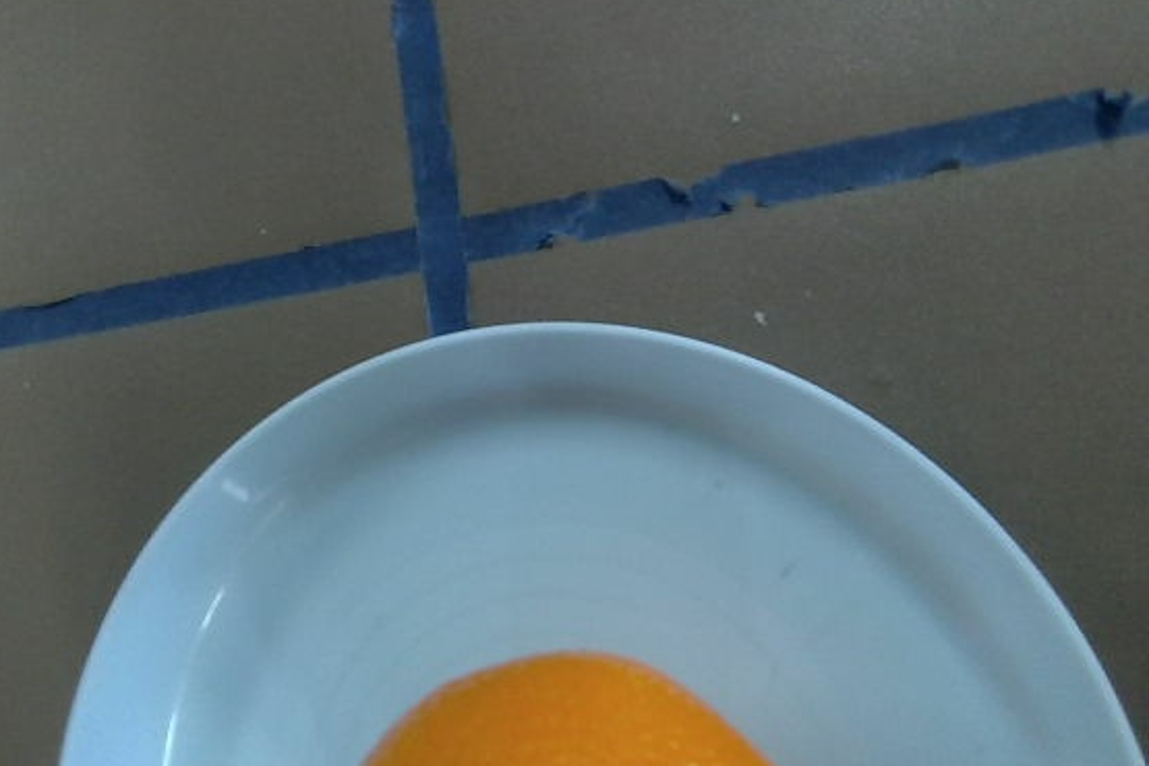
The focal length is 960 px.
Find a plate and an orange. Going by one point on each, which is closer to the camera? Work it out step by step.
Plate: at (448, 541), depth ~ 18.6 cm
Orange: at (570, 756), depth ~ 12.8 cm
Comparison: 12.8 < 18.6
Closer to the camera: orange
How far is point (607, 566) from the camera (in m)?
0.178
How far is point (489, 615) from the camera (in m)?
0.183
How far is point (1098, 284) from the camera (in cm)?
16.8
